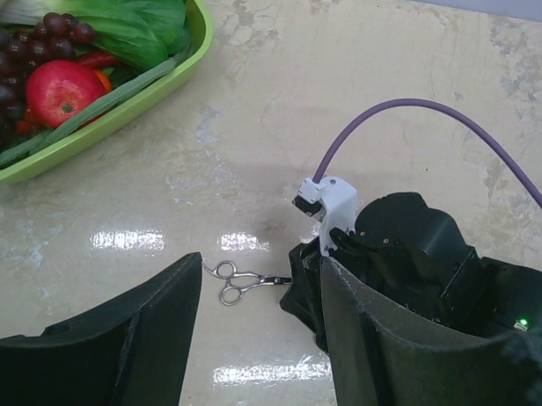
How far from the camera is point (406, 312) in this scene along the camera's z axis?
8.7 cm

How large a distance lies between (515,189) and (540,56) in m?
0.28

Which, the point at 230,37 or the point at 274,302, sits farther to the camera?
the point at 230,37

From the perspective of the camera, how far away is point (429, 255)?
0.23 metres

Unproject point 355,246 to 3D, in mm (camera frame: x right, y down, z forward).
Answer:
(78, 41, 317)

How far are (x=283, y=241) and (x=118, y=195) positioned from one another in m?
0.22

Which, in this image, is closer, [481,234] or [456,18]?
[481,234]

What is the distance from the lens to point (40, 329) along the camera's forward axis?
39.4 centimetres

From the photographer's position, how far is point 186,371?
411 mm

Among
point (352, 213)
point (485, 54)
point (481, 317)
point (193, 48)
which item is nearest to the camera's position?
point (481, 317)

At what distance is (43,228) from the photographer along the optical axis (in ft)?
1.37

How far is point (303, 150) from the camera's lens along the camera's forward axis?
19.66 inches

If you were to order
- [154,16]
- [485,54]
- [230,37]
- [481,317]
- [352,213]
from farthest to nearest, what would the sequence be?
[485,54]
[230,37]
[154,16]
[352,213]
[481,317]

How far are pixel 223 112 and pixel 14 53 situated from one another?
0.24 metres

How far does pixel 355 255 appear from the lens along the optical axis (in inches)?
12.58

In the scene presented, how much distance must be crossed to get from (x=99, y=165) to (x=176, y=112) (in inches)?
4.81

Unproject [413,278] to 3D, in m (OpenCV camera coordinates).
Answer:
(0.109, 0.058, 0.258)

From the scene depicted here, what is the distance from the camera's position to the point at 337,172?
50.2 centimetres

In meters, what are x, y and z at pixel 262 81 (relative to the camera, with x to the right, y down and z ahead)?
(-0.012, -0.181, 0.511)

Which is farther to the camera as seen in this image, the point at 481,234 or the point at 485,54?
the point at 485,54

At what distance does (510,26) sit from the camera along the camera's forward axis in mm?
629

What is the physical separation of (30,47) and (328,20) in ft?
1.37

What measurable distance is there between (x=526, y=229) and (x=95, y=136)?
64.8cm
